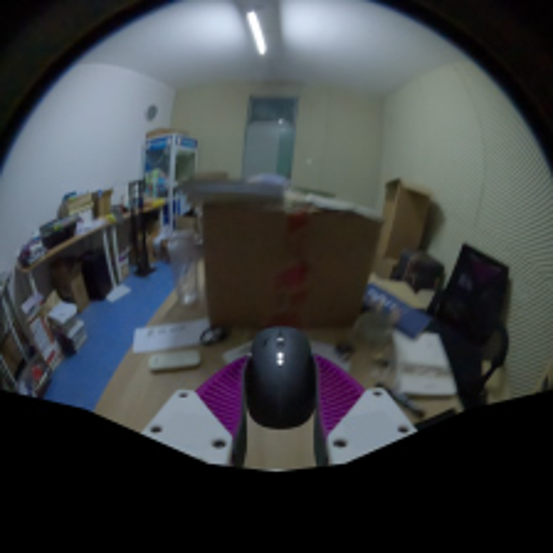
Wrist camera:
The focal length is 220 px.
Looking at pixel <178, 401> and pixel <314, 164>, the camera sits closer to pixel <178, 401>.
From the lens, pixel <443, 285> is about 1.54 meters away.
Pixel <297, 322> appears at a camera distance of 0.55 meters.
